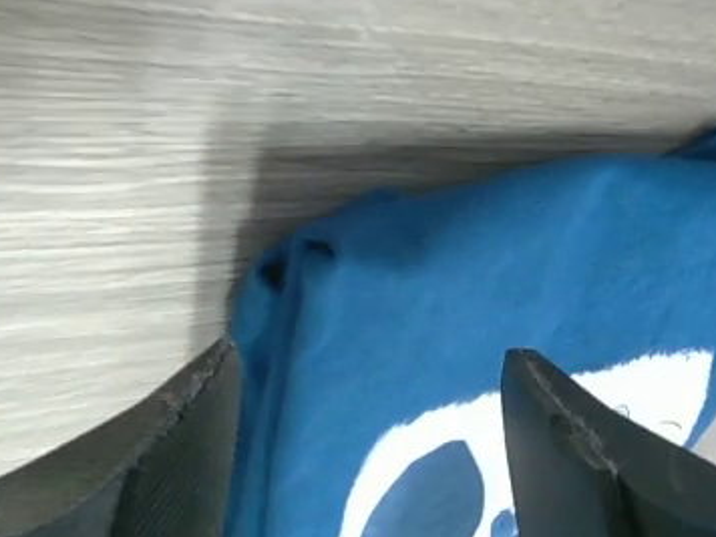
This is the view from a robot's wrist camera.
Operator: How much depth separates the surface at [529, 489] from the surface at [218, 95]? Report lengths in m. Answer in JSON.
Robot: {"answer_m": 0.067}
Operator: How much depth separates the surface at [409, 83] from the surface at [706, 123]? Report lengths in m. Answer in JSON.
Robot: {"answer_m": 0.066}
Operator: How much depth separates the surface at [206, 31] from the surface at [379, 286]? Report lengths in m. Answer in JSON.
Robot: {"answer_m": 0.030}
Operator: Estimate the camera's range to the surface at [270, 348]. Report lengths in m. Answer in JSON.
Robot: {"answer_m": 0.215}
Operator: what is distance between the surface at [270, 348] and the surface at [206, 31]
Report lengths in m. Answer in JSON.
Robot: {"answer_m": 0.085}
